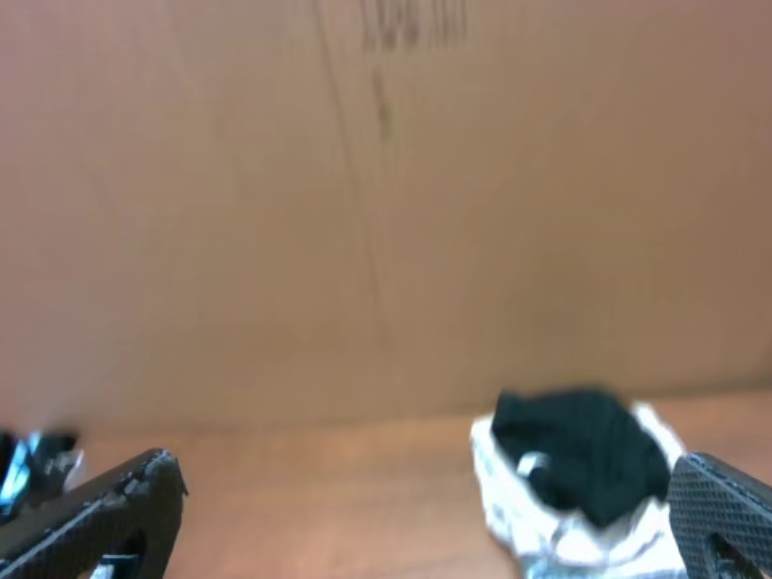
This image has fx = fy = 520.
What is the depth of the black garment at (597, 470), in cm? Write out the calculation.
Real size: about 18.4 cm
Endpoints: (540, 396), (630, 512)
Size in the image = sqrt((630 - 540)^2 + (512 - 396)^2) = 147 px
Depth = focal length * real size / size in the image = 520 * 18.4 / 147 = 65.1 cm
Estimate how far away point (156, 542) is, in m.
0.087
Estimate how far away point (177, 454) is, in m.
0.930
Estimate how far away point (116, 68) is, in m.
0.569
